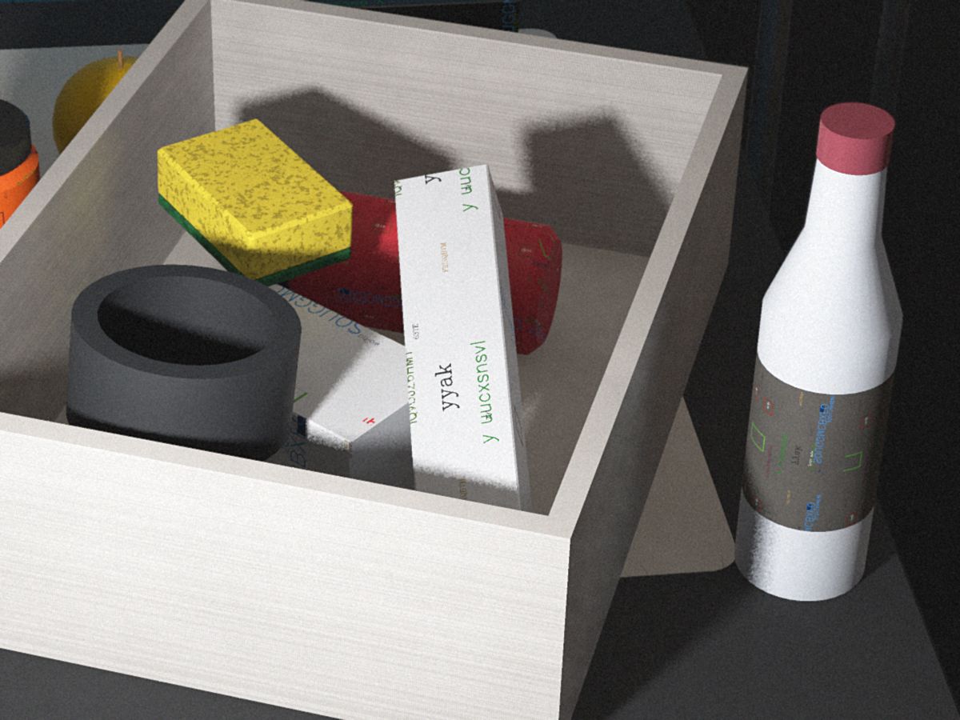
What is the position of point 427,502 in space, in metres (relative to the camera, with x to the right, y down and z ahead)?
(-0.021, 0.056, 0.984)

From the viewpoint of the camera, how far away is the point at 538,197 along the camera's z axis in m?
1.349

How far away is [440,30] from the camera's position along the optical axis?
4.295 ft

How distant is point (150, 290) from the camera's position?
3.585ft

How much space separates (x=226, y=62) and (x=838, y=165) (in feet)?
1.470

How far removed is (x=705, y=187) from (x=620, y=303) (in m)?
0.135

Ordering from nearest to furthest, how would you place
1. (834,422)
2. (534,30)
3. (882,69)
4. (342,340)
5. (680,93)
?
(834,422), (342,340), (680,93), (534,30), (882,69)

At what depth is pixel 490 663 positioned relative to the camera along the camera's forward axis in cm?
101.5

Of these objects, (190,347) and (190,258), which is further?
(190,258)

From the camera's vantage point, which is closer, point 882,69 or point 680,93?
point 680,93

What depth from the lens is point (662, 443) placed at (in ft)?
3.962

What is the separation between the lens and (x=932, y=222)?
8.468 ft

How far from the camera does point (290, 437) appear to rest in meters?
1.110

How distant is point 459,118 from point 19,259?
0.292 metres

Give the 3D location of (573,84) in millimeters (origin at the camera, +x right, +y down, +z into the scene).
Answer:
(49, -144, 1305)

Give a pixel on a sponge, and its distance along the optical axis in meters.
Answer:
(254, 203), 1.180 meters

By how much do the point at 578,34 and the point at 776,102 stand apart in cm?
76.8

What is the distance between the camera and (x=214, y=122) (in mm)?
1376
